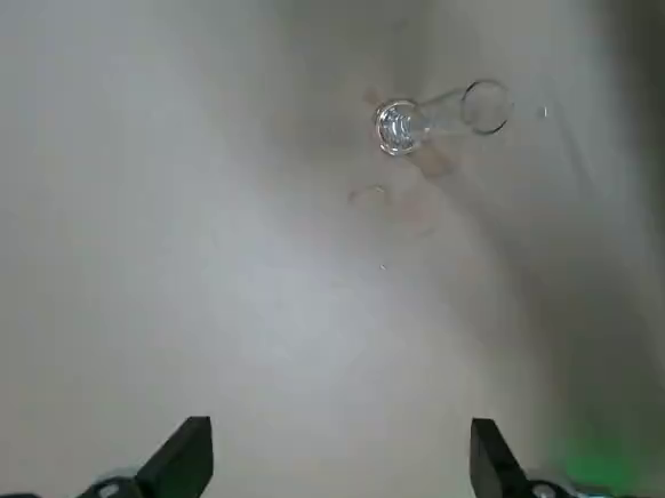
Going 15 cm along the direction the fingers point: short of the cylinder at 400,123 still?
yes
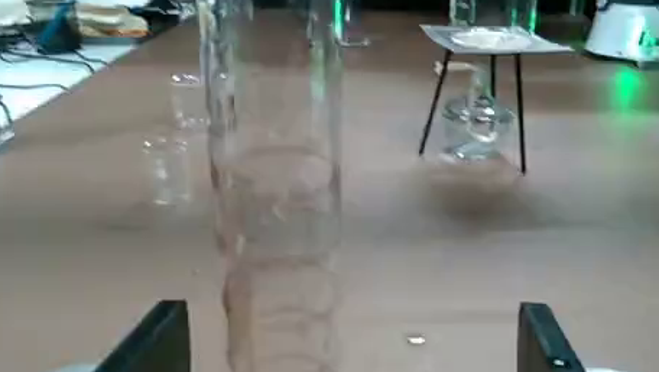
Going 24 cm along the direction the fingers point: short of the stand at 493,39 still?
yes
